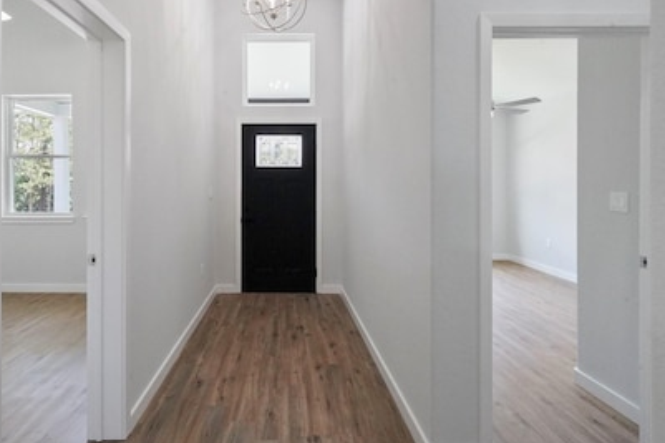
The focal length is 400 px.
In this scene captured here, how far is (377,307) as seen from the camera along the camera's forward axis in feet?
10.4

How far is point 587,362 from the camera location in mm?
2963

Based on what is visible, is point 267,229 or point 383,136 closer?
point 383,136

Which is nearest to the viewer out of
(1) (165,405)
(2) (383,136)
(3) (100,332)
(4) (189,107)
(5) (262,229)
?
(3) (100,332)

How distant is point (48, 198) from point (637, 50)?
19.2ft

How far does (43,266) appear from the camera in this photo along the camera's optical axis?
472 centimetres

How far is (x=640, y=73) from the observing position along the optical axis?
236 cm

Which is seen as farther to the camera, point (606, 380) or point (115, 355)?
point (606, 380)

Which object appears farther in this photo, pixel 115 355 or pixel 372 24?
pixel 372 24

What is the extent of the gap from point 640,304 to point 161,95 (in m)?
3.02

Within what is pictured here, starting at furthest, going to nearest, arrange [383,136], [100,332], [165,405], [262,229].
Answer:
[262,229], [383,136], [165,405], [100,332]

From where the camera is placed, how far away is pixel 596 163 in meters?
2.75

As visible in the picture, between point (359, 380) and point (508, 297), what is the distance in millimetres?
3135

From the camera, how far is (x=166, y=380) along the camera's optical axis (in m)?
2.70

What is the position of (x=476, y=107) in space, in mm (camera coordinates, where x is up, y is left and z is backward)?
(544, -650, -1933)

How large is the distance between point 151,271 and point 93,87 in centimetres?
114

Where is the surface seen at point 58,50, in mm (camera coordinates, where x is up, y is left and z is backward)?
(2135, 3427, -4444)

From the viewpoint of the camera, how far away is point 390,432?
234 cm

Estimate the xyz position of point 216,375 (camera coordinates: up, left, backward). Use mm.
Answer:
(-1042, 822, -2825)

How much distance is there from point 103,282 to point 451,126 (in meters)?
1.87

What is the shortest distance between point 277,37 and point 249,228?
236 cm

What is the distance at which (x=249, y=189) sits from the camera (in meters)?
4.84

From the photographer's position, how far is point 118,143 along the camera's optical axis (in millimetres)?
1923
